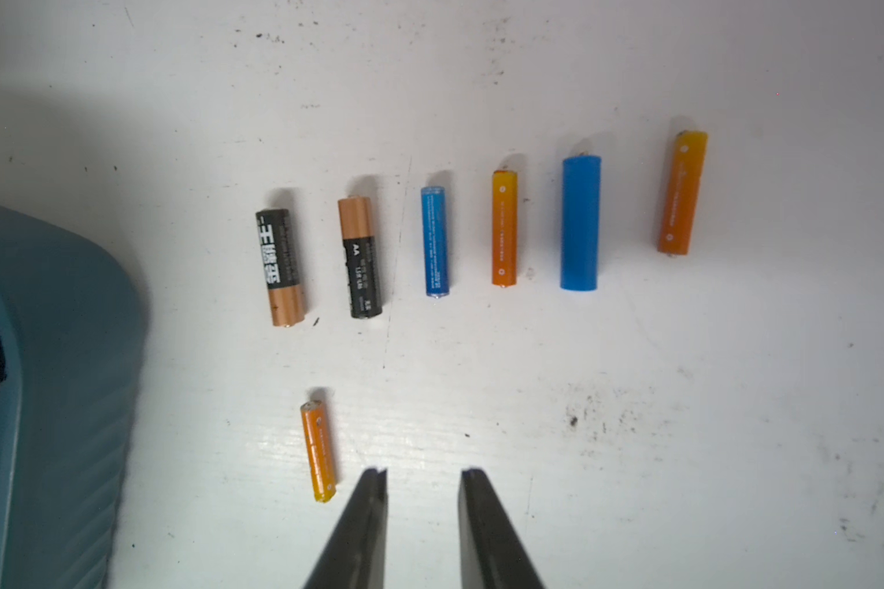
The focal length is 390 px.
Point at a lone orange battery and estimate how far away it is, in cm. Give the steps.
Location: (318, 452)
Endpoints: (312, 400), (328, 500)
Apparent size = √((328 - 312)² + (500 - 400)²) = 101 px
True size ≈ 4.6 cm
Depth = focal length · true size / apparent size = 390 · 4.6 / 101 = 17.8 cm
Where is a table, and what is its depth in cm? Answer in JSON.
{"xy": [698, 404], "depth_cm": 16.3}
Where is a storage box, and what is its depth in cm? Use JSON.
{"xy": [62, 344], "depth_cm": 14.3}
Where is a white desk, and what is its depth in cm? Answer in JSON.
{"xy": [637, 465], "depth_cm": 17.0}
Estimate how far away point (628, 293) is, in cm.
16.2
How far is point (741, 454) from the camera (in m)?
0.16
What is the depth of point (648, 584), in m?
0.17
